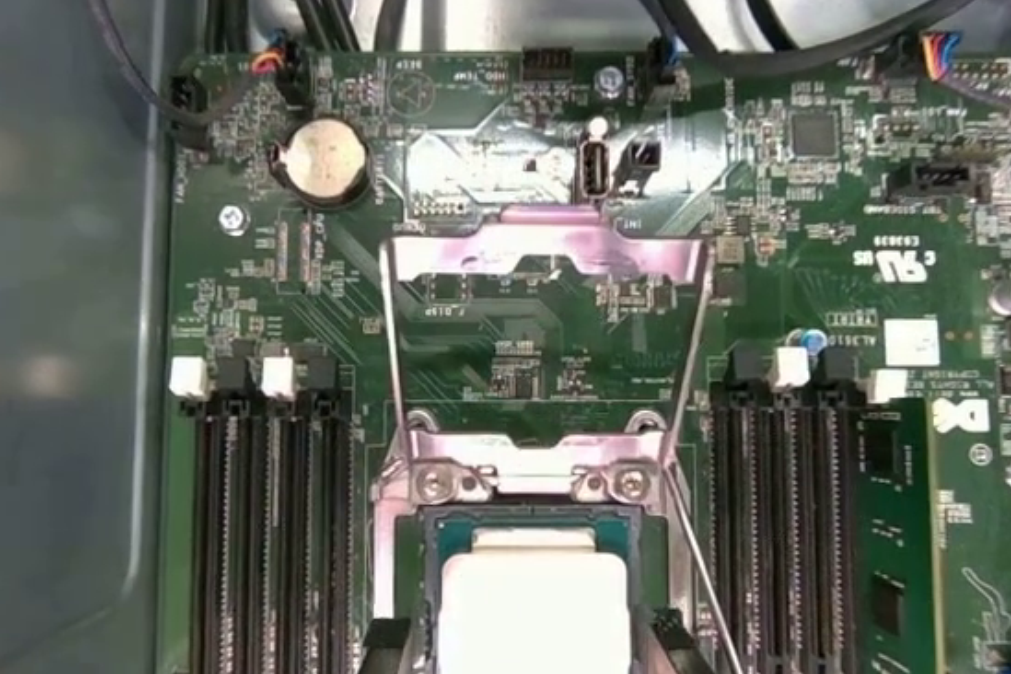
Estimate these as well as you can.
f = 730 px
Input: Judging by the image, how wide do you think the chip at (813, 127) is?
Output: 12 mm.
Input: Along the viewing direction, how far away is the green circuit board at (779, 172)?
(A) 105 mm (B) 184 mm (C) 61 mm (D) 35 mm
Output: B
